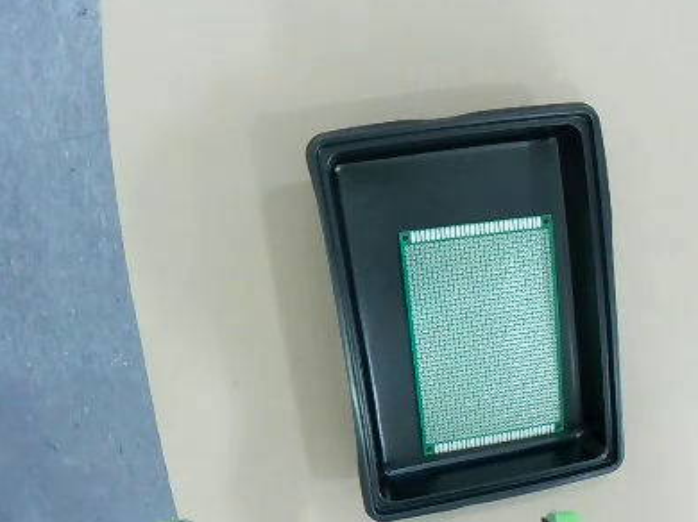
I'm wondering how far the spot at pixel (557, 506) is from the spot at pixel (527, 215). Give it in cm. 16.9 cm
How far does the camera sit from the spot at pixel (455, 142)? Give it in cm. 30.0 cm
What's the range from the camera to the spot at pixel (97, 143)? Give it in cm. 113.3 cm
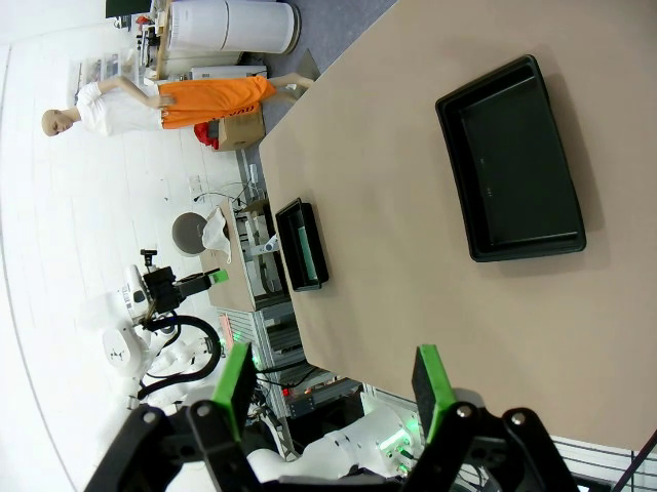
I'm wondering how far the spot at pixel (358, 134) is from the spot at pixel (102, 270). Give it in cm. 302.1 cm
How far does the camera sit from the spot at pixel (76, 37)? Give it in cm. 272.7 cm
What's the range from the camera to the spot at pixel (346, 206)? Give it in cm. 64.1 cm
